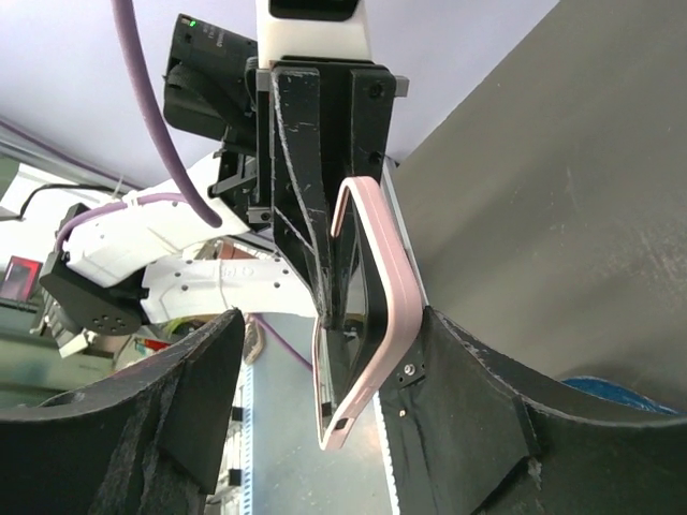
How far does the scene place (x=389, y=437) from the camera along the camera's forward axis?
1.710ft

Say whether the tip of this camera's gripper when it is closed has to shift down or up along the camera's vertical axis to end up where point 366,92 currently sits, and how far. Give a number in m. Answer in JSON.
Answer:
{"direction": "up", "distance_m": 0.101}

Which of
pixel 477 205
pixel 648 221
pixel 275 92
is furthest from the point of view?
pixel 477 205

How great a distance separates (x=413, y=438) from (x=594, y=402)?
457 mm

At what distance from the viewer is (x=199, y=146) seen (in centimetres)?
68.8

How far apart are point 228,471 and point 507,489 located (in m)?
0.819

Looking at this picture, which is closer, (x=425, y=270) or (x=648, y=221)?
(x=648, y=221)

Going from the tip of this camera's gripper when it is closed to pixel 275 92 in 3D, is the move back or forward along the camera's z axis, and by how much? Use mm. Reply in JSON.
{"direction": "forward", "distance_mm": 49}

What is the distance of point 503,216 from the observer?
496 mm

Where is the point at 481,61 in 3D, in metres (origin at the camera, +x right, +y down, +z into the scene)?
(0.207, -0.299, 0.625)

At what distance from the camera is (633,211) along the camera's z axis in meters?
0.379

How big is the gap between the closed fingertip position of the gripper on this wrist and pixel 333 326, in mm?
52

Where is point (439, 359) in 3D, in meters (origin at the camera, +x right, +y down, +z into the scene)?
(0.028, 0.029, 0.121)

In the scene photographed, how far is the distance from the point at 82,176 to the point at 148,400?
73.6 centimetres

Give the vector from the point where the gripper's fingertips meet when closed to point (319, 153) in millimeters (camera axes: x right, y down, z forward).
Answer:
(-8, -72, 55)

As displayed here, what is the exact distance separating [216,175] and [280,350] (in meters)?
0.530

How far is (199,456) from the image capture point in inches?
3.90

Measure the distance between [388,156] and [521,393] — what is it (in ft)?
2.326

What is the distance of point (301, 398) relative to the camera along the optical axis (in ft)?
2.320

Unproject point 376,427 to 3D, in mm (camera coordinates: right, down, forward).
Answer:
(43, 217, 547)

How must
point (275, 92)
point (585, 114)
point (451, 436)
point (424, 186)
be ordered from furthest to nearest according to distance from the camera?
point (424, 186) > point (585, 114) > point (275, 92) > point (451, 436)

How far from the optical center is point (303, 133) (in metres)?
0.202

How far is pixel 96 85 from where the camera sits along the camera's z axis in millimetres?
586

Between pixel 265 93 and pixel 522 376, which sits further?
pixel 265 93

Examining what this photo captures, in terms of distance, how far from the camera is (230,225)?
36.0 centimetres

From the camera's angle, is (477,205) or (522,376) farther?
(477,205)

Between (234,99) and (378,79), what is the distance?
0.384ft
